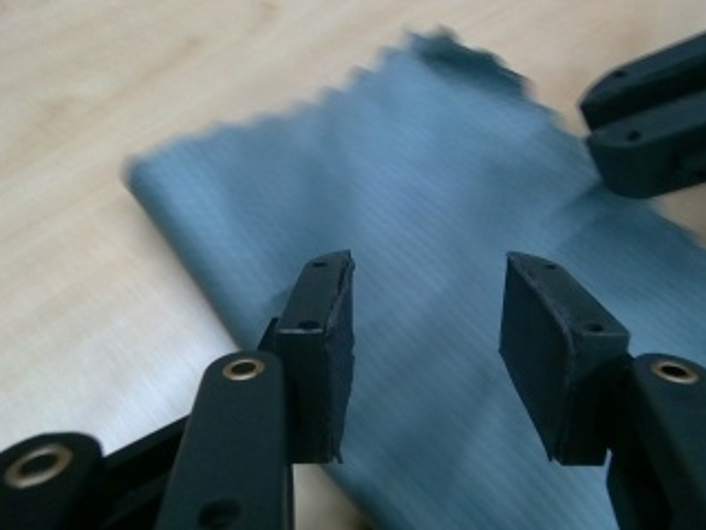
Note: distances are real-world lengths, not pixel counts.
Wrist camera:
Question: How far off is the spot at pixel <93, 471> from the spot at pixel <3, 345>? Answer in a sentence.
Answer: In the real scene, the spot at pixel <3, 345> and the spot at pixel <93, 471> are separated by 3.3 in, point to point.

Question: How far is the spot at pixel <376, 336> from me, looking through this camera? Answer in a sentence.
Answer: The camera is separated from the spot at pixel <376, 336> by 4.1 in.

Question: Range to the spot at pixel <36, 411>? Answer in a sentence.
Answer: The camera is separated from the spot at pixel <36, 411> by 4.4 in.

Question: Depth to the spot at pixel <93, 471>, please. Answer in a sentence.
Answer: The spot at pixel <93, 471> appears at a camera distance of 2.2 in.

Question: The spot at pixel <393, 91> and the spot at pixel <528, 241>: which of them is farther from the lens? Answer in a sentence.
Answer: Of the spot at pixel <393, 91> and the spot at pixel <528, 241>, the more distant from the viewpoint is the spot at pixel <393, 91>.

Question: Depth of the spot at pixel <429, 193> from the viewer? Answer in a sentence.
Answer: The spot at pixel <429, 193> is at a depth of 5.2 in.

